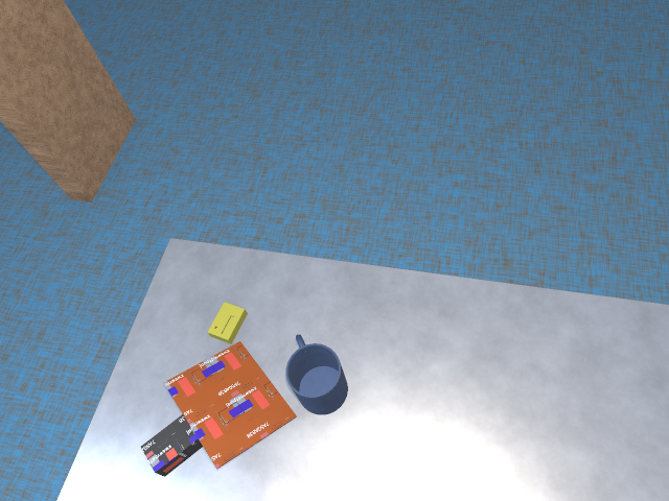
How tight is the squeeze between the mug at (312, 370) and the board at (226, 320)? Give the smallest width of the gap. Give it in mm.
123

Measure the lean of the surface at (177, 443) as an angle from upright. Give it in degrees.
90

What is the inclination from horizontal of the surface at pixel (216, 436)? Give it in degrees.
19

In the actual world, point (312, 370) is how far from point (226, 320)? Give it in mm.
172

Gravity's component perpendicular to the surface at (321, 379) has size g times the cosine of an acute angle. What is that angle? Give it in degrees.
0

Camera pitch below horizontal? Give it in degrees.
58

